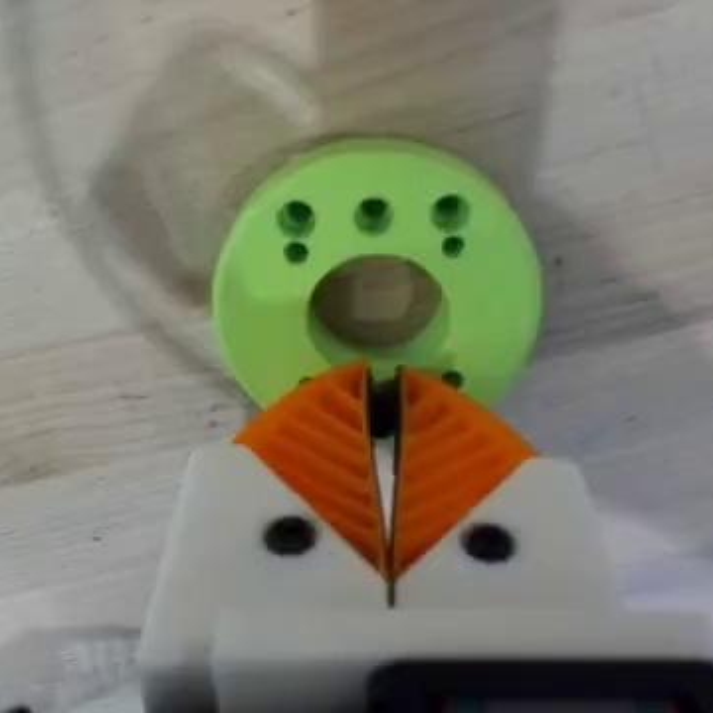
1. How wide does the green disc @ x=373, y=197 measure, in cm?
8.4 centimetres
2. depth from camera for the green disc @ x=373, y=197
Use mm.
178 millimetres
